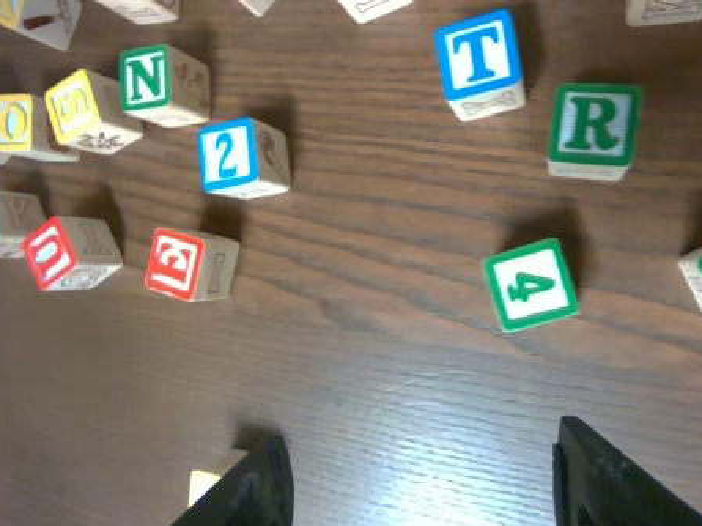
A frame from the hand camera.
> State the lateral offset of the blue-edged block @ column 474, row 41 with respect to the gripper tips. In m, please. Count right as positive.
+0.025
> Checking: how far is the blue-edged block @ column 474, row 41 from my camera right now? In m, please.
0.198
> Teleop question: on the wrist feed, do I drive up or down to aim at the blue-edged block @ column 474, row 41?
up
